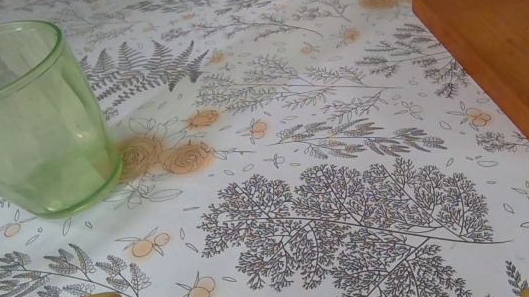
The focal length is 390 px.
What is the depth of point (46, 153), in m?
0.198
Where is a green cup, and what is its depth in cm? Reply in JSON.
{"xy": [45, 117], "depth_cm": 18.9}
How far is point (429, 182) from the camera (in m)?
0.223
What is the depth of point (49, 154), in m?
0.199
